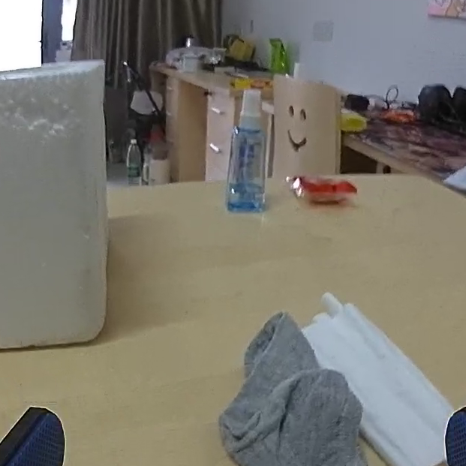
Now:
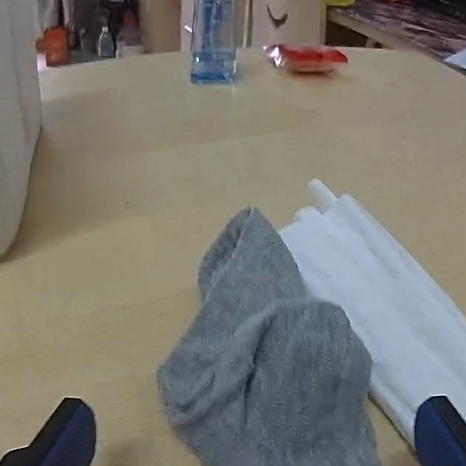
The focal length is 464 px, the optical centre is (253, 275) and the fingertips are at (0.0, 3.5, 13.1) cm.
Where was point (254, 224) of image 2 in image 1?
[284, 324]
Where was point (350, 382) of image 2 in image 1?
[347, 418]
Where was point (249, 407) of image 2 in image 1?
[281, 439]
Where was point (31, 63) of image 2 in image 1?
[104, 190]
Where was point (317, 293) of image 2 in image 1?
[326, 366]
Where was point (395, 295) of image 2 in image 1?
[382, 371]
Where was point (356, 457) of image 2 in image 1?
out of view
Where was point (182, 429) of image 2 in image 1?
[237, 453]
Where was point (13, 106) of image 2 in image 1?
[101, 228]
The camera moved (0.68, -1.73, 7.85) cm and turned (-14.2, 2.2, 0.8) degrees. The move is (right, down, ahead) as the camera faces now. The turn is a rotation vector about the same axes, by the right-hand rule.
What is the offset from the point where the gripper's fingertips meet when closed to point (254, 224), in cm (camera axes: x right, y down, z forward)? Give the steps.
Same point in image 1: (284, 324)
Lens distortion: small
With the camera's turn undone = (284, 324) rotated by (14.2, -2.2, -0.8) degrees = (266, 208)
Parallax in y = 208 - 224 = -16 px
Pixels from centre = 208 - 275 = -67 px
Depth = (focal length × move down - pixels from centre × move ahead) / parallax = (464 × (-1.73) - (-67) × 7.85) / (-16) = (-802.72 - (-525.95)) / (-16) = -276.77 / (-16) = 17.3 cm
Right of the camera = (x - centre x) × depth / focal length = (254 - 253) × 17.3 / 464 = 0.0 cm
Down from the camera = (y - centre y) × depth / focal length = (224 - 275) × 17.3 / 464 = -1.9 cm
From the fingertips = (right, down, depth) - fingertips = (0.0, -1.9, 17.3) - (0.0, 3.5, 13.1) = (0.0, -5.4, 4.2) cm
Would the fingertips close on that exact spot? no
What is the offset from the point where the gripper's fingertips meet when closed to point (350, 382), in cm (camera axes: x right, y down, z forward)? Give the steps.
Same point in image 1: (347, 418)
Lens distortion: too large to triangulate
Depth ≈ 13.0 cm
Right of the camera = (x - centre x) × depth / focal length = (350 - 253) × 13.0 / 464 = 2.7 cm
Down from the camera = (y - centre y) × depth / focal length = (382 - 275) × 13.0 / 464 = 3.0 cm
From the fingertips = (right, down, depth) - fingertips = (2.7, 3.0, 13.0) - (0.0, 3.5, 13.1) = (2.7, -0.5, -0.1) cm
Would the fingertips close on that exact spot? maybe
